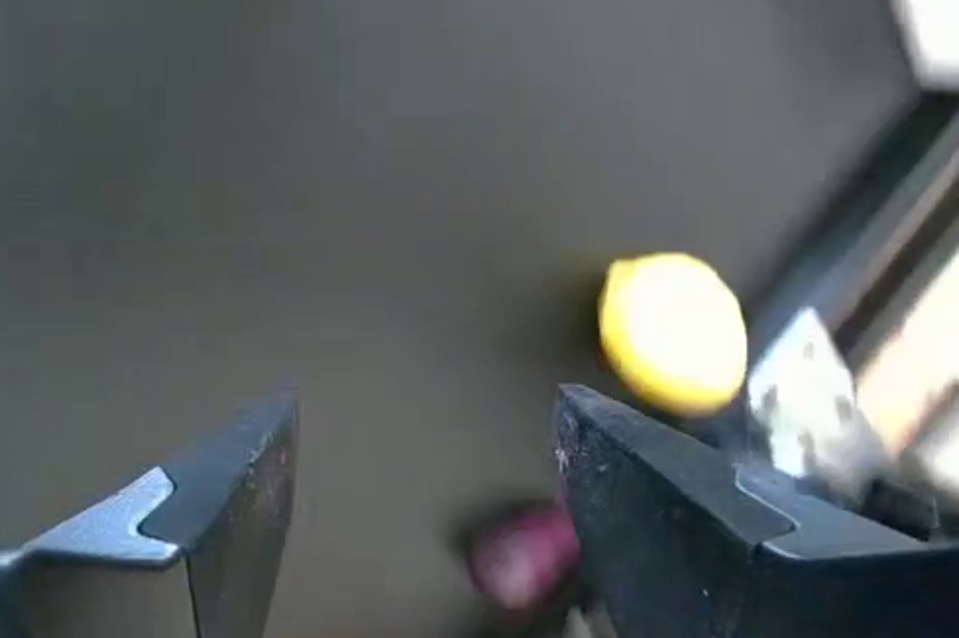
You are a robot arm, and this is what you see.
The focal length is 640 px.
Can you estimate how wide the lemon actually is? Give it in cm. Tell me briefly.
Close to 5.5 cm.
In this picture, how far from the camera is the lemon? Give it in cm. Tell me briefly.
24.5 cm from the camera.
